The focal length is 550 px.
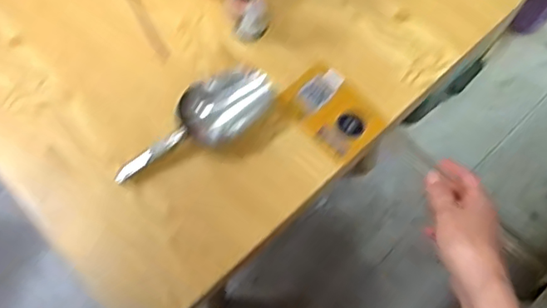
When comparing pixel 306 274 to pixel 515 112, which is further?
pixel 515 112

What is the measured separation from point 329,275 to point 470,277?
96.7 centimetres

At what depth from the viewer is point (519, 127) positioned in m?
1.577

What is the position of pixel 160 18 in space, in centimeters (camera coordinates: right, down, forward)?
(-15.9, -19.0, 77.9)

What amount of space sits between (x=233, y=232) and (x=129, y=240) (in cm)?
12.6

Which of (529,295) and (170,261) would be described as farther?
(529,295)

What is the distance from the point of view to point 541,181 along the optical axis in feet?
4.961

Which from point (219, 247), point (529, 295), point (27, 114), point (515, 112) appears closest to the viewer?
point (219, 247)

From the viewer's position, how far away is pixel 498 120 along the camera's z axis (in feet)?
5.223

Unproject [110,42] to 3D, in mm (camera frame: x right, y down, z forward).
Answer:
(-225, -155, 765)

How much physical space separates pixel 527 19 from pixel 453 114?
1.194 ft

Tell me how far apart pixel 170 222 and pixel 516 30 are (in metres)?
1.410

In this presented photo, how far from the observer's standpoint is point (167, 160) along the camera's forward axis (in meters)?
0.684

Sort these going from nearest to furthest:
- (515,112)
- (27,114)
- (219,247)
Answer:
(219,247) → (27,114) → (515,112)

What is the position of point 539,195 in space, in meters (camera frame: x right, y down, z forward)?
(0.722, 0.112, 1.497)

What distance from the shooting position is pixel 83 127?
71.7 cm

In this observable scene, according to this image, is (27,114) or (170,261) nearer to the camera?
(170,261)

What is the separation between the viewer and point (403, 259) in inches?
56.05

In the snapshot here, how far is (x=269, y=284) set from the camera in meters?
1.412

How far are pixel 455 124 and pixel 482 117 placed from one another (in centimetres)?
8.2

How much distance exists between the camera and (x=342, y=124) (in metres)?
0.714

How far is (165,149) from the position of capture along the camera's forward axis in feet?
2.236

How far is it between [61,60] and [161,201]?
0.254 meters
